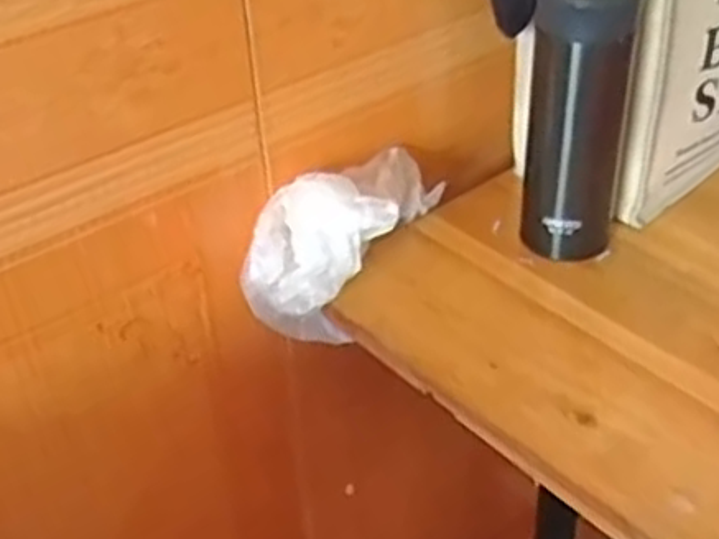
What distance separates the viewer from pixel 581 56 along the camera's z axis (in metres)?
0.614

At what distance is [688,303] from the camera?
660 millimetres

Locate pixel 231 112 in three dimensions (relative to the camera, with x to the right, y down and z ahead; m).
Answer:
(-0.082, -0.101, 0.638)

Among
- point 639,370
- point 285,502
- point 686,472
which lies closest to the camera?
point 686,472

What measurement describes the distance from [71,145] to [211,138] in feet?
0.318

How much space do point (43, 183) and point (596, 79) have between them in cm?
34.4

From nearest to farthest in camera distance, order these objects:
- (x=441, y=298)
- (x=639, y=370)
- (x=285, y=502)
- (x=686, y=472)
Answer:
1. (x=686, y=472)
2. (x=639, y=370)
3. (x=441, y=298)
4. (x=285, y=502)

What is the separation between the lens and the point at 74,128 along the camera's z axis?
57.1 centimetres

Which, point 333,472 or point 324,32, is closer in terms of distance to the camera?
point 324,32

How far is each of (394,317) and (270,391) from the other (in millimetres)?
165

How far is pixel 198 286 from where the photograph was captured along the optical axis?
2.251 ft

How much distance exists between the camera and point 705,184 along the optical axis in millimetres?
766

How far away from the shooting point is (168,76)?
592 millimetres

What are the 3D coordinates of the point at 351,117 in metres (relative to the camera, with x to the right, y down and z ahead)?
(-0.006, -0.110, 0.718)

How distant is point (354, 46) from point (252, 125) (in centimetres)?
9.2

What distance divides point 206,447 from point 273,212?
0.664 feet

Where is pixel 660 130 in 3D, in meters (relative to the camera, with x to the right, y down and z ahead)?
(0.212, -0.098, 0.690)

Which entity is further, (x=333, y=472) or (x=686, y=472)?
(x=333, y=472)

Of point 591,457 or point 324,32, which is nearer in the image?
point 591,457

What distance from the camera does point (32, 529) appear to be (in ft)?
2.256

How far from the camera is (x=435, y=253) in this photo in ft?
2.328

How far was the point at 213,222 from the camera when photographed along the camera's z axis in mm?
672

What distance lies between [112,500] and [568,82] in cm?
43.8
